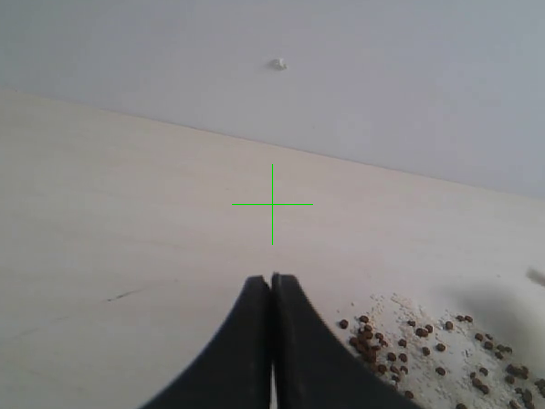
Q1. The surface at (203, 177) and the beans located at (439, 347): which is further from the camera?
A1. the surface at (203, 177)

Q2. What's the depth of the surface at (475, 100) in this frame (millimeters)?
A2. 685 mm

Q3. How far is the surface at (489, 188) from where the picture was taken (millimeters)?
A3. 803 mm

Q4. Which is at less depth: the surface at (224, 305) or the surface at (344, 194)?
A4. the surface at (224, 305)

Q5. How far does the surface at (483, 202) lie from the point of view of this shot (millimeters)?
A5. 761 mm

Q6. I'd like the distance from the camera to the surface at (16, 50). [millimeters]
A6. 578 mm

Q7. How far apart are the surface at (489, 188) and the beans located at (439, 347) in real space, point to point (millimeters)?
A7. 467 mm

